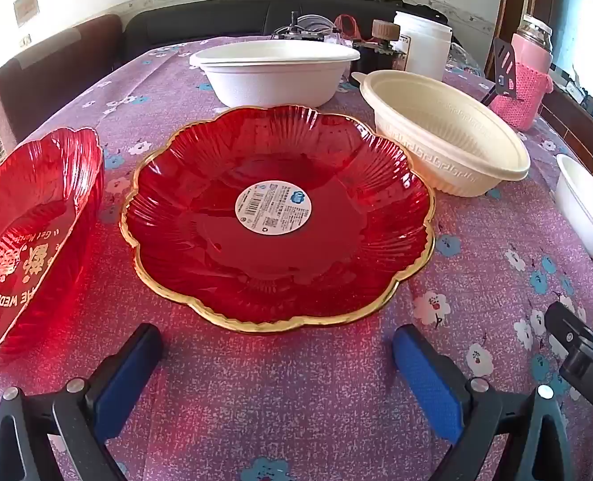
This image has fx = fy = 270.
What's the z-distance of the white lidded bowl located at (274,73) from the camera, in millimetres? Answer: 168 mm
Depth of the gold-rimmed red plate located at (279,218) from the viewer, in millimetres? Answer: 151 mm
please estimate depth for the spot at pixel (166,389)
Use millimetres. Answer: 92 mm
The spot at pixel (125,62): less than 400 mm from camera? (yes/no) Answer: No
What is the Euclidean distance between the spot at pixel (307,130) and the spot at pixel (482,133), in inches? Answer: 6.6 in
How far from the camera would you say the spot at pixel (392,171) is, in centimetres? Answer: 15.3 cm
